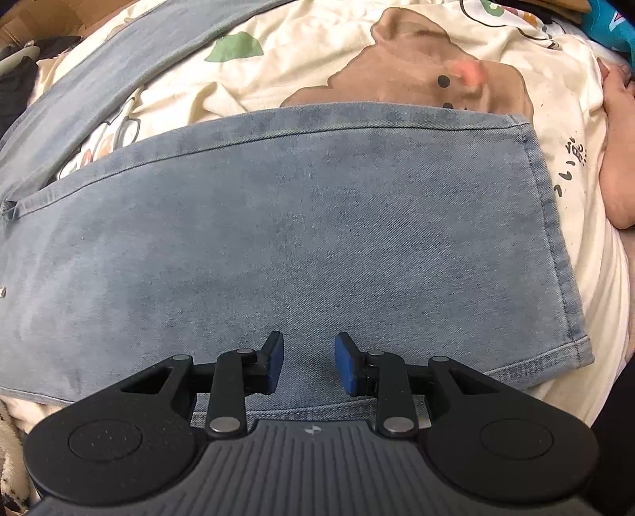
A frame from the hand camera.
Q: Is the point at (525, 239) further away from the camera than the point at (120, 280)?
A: no
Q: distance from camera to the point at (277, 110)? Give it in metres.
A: 0.192 m
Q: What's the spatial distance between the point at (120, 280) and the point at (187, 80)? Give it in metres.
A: 0.209 m
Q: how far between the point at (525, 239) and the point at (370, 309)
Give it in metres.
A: 0.125 m
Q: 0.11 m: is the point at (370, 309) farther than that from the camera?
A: yes
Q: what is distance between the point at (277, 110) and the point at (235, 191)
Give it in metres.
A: 0.070 m
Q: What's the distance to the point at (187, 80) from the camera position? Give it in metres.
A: 0.230 m
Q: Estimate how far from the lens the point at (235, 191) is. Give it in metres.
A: 0.201 m
